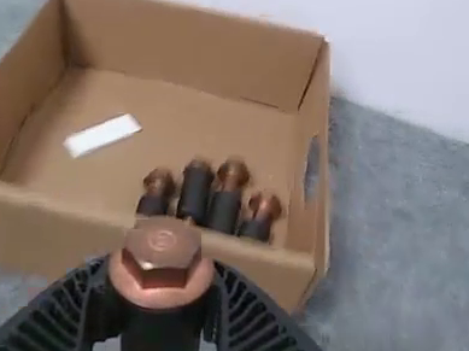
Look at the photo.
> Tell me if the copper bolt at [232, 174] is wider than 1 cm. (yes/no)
yes
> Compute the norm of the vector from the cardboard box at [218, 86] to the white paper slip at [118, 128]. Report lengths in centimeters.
distance from the cardboard box at [218, 86] to the white paper slip at [118, 128] is roughly 8.7 cm
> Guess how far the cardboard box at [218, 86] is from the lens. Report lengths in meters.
Measured from the camera, the cardboard box at [218, 86] is 0.414 m away.
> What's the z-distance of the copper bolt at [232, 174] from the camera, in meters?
From the viewpoint of this photo, the copper bolt at [232, 174] is 0.345 m away.
